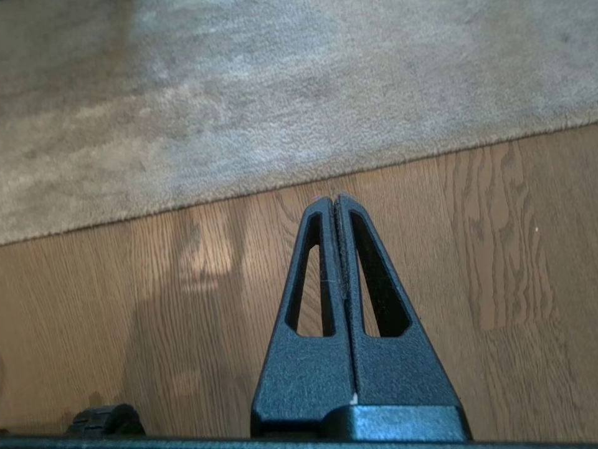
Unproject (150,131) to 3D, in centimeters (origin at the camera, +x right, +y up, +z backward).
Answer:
(-23.5, 14.7, -63.6)

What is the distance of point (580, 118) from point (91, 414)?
813 mm

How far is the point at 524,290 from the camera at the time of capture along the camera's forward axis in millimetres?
579

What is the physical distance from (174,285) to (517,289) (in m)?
0.515

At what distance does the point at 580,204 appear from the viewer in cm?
58.7

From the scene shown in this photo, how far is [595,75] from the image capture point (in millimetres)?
593

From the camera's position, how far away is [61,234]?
0.644 meters

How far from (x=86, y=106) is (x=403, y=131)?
1.658 ft

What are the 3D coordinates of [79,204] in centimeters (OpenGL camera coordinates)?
(-34.8, 3.1, -63.5)

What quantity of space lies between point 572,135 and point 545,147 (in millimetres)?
45

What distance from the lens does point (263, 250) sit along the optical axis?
2.025 feet

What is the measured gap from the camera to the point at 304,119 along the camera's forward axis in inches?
24.36

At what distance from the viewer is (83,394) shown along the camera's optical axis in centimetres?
62.2

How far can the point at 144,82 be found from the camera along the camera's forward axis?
64.2 centimetres

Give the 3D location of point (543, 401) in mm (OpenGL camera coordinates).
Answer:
(349, -253, -563)

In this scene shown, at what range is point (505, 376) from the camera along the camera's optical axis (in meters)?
0.568

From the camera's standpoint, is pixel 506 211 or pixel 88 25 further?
pixel 88 25

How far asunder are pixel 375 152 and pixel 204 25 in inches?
13.47

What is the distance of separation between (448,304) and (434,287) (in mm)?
31
